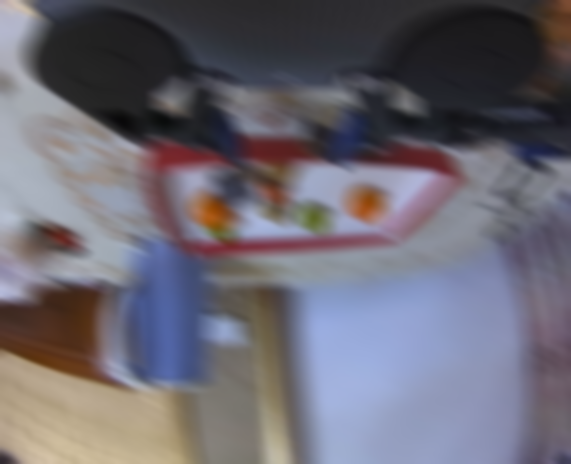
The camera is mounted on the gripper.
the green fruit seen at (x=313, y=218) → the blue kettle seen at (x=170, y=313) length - 24.6 cm.
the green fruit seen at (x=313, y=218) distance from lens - 32.4 cm.
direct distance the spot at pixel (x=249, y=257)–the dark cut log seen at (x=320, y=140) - 33.7 cm.
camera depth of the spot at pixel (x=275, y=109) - 20.0 cm.
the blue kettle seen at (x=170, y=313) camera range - 35.0 cm.
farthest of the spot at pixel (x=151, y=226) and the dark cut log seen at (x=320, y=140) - The spot at pixel (x=151, y=226).
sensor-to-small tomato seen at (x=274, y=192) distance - 27.0 cm.
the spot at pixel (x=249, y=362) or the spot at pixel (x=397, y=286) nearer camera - The spot at pixel (x=249, y=362).
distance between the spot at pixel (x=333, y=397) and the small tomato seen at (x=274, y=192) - 91.1 cm.
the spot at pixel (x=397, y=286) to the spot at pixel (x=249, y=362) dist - 65.2 cm.
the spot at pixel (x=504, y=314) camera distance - 94.5 cm.
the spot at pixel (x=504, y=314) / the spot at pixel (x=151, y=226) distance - 145.5 cm.
